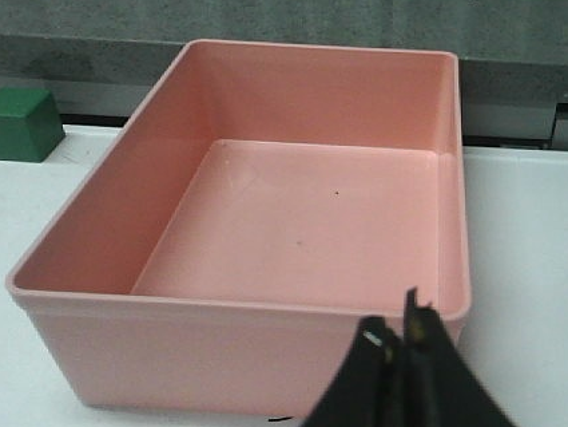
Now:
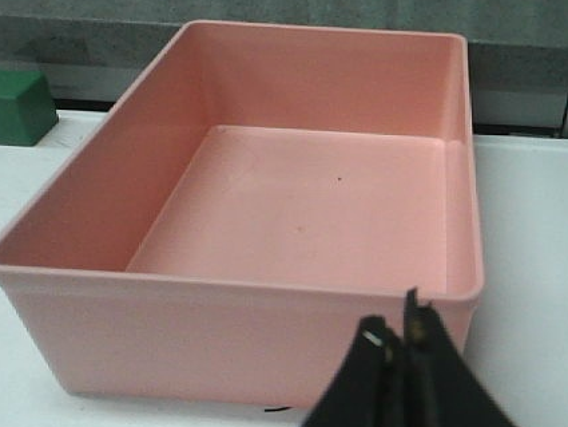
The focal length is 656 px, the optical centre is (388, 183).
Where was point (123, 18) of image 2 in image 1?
[127, 37]
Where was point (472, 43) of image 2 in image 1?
[463, 60]
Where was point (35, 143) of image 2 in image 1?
[43, 159]
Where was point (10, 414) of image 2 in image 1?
[29, 425]
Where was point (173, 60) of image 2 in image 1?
[176, 81]
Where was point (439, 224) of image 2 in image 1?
[432, 236]
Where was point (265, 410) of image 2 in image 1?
[269, 420]
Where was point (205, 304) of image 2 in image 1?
[213, 324]
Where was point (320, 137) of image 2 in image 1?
[318, 150]
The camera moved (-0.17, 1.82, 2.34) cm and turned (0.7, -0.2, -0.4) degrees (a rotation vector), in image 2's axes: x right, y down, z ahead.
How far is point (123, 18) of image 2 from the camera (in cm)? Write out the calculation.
Same point in image 1: (127, 37)
Lens distortion: small
Corrected for the turn = (127, 37) rotated by (-0.7, 0.2, 0.4) degrees = (131, 44)
Shift in y = 44 - 18 = 26 px
Pixels from centre = 44 - 183 = -139 px
Depth = (focal length * move down - pixels from centre * move ahead) / shift = (656 * 1.82 - (-139) * 2.34) / 26 = (1193.92 - (-325.26)) / 26 = 1519.18 / 26 = 58.4 cm
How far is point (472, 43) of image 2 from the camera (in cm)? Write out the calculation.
Same point in image 1: (463, 60)
Lens distortion: small
Corrected for the turn = (463, 60) rotated by (-0.7, 0.2, 0.4) degrees = (466, 69)
Shift in y = 69 - 43 = 26 px
Pixels from centre = 69 - 183 = -114 px
Depth = (focal length * move down - pixels from centre * move ahead) / shift = (656 * 1.82 - (-114) * 2.34) / 26 = (1193.92 - (-266.76)) / 26 = 1460.68 / 26 = 56.2 cm
